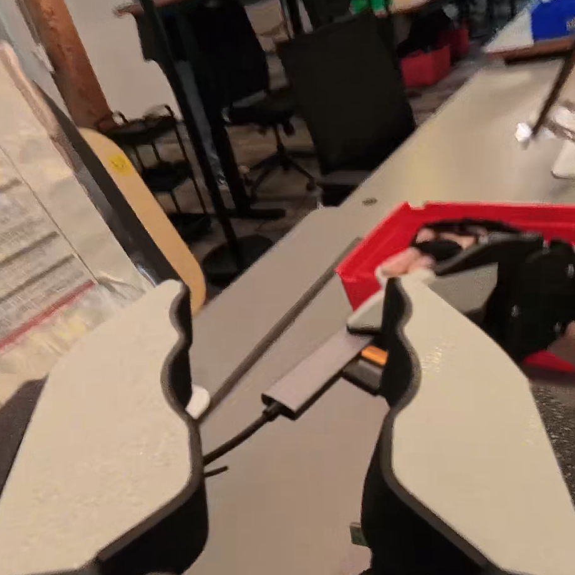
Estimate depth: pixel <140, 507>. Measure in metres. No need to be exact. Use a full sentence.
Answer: Along the camera's viewing axis, pixel <140, 507> is 0.07 metres out.
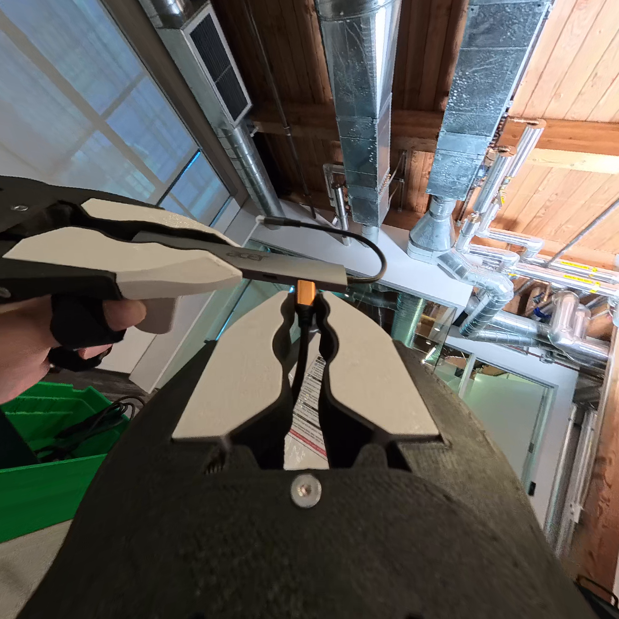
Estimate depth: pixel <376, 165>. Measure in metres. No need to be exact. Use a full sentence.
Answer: Along the camera's viewing axis, pixel <376, 165> is 2.10 metres out.
